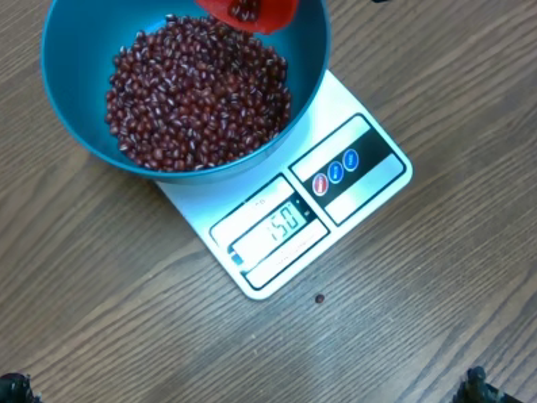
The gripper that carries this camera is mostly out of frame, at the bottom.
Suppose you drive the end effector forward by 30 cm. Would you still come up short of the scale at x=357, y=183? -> No.
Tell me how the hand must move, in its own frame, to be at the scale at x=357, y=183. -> 7.7 cm to the right; 2.6 cm down; 23.0 cm forward.
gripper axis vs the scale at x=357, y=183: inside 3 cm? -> No.
